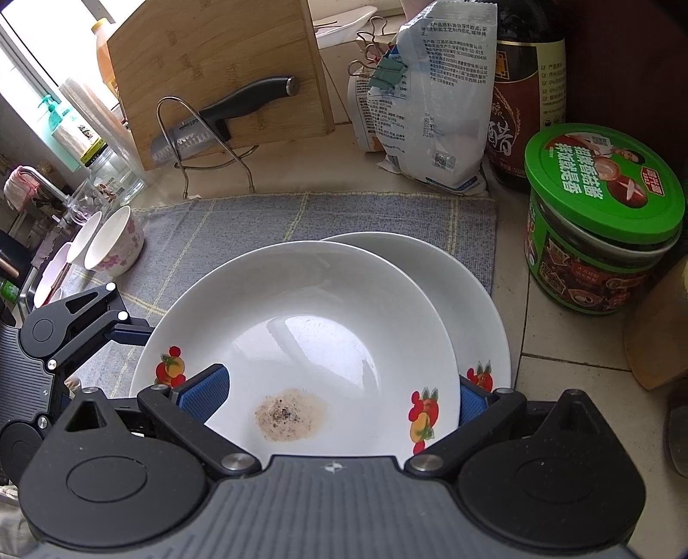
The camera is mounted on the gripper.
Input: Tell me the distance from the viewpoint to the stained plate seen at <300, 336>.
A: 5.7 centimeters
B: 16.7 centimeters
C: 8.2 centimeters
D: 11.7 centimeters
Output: B
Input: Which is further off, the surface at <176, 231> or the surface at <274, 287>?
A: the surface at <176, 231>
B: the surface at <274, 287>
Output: A
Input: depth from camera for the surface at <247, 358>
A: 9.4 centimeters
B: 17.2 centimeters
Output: B
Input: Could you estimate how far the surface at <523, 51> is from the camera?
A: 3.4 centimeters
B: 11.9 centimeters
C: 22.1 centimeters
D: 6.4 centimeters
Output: B
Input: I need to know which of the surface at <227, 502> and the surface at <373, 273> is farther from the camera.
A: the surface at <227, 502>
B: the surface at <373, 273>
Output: B
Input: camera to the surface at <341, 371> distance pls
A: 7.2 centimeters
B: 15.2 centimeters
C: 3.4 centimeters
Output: B
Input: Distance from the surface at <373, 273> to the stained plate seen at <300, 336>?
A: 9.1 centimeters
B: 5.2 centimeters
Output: B
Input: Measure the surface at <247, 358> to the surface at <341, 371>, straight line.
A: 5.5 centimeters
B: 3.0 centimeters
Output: A
